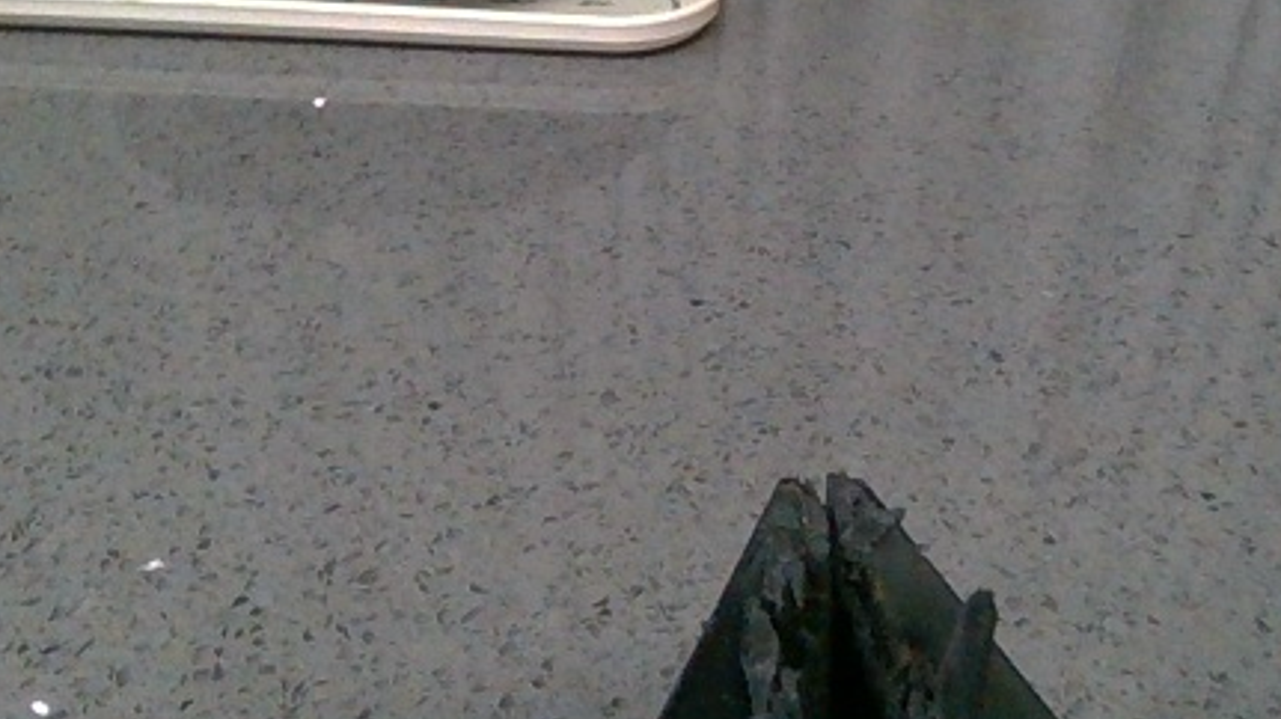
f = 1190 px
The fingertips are 3.1 inches off the table.
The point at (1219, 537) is 0.0 inches above the table.
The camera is 5.9 inches above the table.
